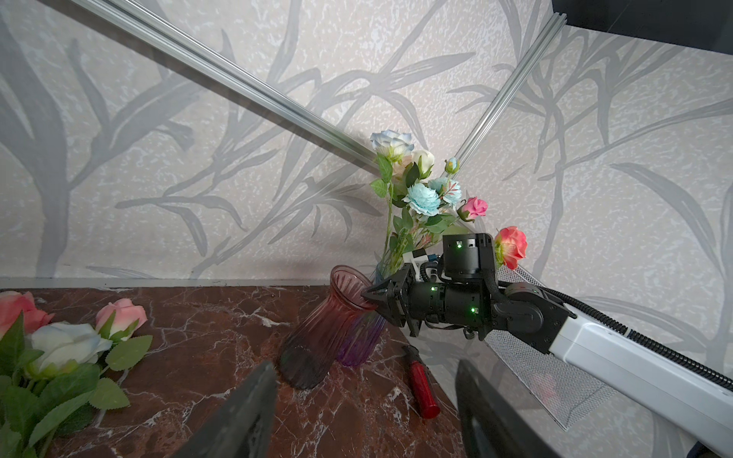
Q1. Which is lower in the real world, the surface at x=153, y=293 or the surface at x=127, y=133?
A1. the surface at x=153, y=293

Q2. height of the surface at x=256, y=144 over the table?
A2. ~0.294 m

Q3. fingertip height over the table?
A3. ~0.369 m

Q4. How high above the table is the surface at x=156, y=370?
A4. ~0.000 m

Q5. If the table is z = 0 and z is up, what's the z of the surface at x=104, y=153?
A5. ~0.203 m

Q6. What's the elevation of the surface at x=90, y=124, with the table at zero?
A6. ~0.237 m

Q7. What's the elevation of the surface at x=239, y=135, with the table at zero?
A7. ~0.297 m

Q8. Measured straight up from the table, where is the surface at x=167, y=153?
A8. ~0.230 m

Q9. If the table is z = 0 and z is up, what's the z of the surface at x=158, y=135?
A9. ~0.251 m

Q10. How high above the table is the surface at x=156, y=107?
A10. ~0.289 m

